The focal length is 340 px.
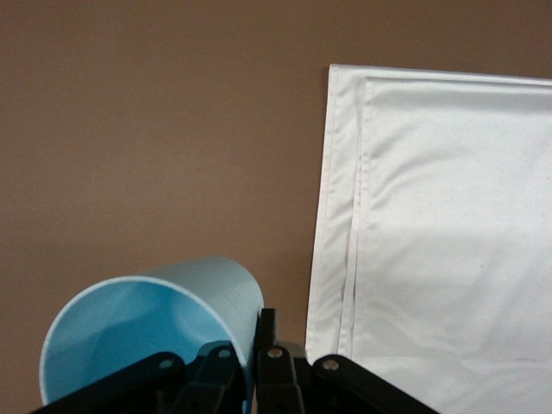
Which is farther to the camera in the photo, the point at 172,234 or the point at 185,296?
the point at 172,234

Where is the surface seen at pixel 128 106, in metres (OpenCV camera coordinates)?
(-0.193, -0.134, 0.427)

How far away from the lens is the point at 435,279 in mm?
428

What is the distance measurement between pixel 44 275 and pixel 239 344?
1.406 feet

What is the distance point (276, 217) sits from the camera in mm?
429

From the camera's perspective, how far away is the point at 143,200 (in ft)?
1.407

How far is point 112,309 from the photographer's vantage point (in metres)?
0.149

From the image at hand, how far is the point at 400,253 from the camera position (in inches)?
16.84

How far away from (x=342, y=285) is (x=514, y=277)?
223mm

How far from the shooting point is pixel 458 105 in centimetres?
42.6

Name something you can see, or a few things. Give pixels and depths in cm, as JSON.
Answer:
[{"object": "cup", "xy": [154, 328], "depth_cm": 17.4}]

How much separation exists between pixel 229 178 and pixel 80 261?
221 millimetres

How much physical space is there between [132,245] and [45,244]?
4.45 inches

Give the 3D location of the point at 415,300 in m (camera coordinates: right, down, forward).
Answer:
(0.176, 0.115, 0.428)

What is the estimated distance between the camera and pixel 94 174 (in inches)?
16.84

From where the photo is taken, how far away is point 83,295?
0.126 metres

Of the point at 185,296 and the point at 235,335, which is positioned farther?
the point at 185,296

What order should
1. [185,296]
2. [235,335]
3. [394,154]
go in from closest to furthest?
[235,335]
[185,296]
[394,154]
